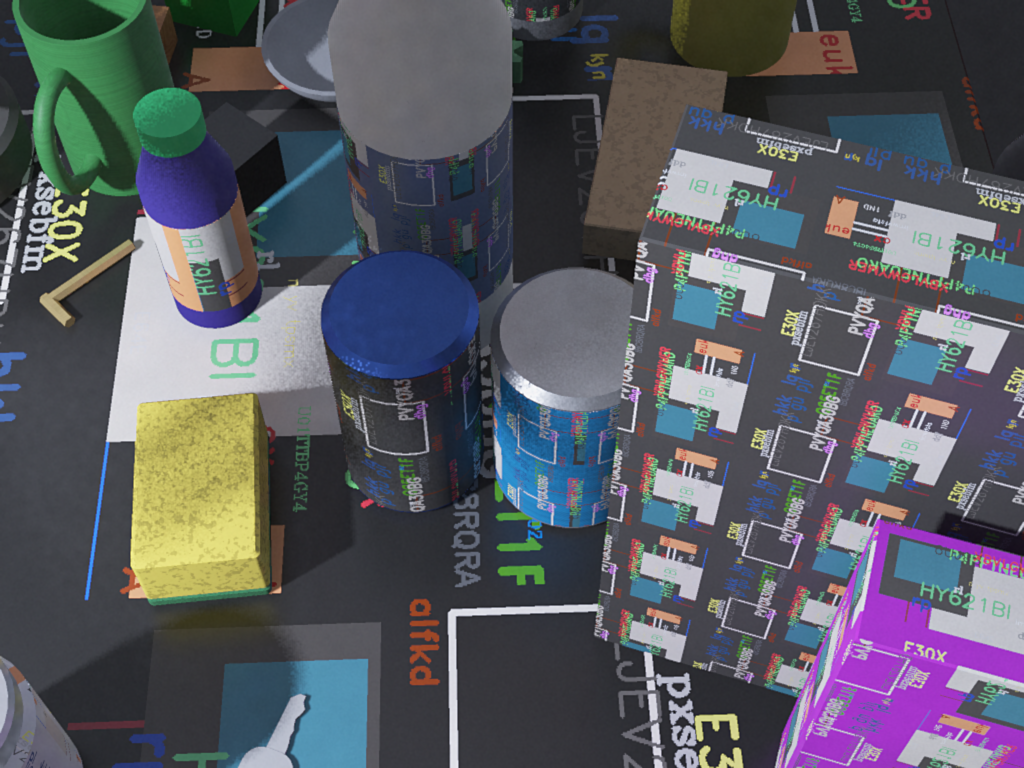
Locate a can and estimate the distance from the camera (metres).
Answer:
(559, 393), 0.592 metres

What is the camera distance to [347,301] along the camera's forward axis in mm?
603

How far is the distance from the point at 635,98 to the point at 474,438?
0.798 feet

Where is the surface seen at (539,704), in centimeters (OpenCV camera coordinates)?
(1.2, 14.0, 63.4)

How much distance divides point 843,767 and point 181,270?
38.6 cm

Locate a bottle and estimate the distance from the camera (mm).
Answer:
(195,212), 670 mm

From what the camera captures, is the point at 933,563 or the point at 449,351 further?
the point at 449,351

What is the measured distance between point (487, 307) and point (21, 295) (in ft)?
0.812

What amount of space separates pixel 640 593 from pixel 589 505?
0.070 m

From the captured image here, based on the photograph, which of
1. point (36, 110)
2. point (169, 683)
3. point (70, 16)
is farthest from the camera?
point (70, 16)

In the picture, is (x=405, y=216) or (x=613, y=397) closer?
(x=613, y=397)

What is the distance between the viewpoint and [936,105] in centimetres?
83.0

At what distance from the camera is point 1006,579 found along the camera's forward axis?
17.69 inches

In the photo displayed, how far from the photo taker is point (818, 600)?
55.7 centimetres

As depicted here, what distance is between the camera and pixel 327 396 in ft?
2.370

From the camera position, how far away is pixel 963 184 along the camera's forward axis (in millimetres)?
425

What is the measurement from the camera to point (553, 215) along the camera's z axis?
786mm

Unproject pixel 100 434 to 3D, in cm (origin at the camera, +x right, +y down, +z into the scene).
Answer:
(-20.1, 2.5, 71.0)

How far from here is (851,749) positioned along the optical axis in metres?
0.507
